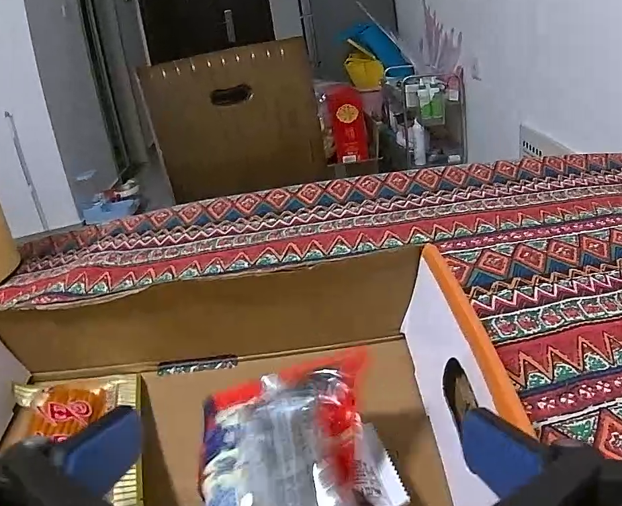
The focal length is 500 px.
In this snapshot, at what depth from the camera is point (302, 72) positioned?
1.106 metres

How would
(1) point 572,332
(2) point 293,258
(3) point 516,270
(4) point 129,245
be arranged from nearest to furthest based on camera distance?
1. (1) point 572,332
2. (3) point 516,270
3. (2) point 293,258
4. (4) point 129,245

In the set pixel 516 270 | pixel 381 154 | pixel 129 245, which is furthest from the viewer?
pixel 381 154

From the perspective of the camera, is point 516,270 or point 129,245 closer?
point 516,270

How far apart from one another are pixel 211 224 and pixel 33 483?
1.643 ft

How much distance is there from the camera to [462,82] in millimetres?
1872

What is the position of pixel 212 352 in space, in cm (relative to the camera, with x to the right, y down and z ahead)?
(-6.7, 6.7, 33.1)

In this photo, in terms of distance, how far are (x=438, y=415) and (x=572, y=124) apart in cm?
113.9

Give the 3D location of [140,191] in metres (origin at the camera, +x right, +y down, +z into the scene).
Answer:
(-1.051, -0.388, 2.954)

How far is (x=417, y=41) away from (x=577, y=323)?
7.812 feet

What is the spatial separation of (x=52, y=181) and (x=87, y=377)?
8.561 ft

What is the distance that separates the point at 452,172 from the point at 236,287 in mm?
381

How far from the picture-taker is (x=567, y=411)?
0.249 metres

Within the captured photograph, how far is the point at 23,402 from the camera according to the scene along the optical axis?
30.4 cm

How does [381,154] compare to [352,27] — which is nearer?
[381,154]

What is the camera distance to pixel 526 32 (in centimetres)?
125.7

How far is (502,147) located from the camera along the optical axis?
1614 millimetres

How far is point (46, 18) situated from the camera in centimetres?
234.6

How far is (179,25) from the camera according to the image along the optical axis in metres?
4.216

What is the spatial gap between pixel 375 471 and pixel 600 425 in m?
0.136

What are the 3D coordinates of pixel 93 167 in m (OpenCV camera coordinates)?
(-1.371, -0.559, 2.928)

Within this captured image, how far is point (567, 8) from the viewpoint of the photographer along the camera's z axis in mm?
1001

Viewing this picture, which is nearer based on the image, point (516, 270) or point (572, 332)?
point (572, 332)
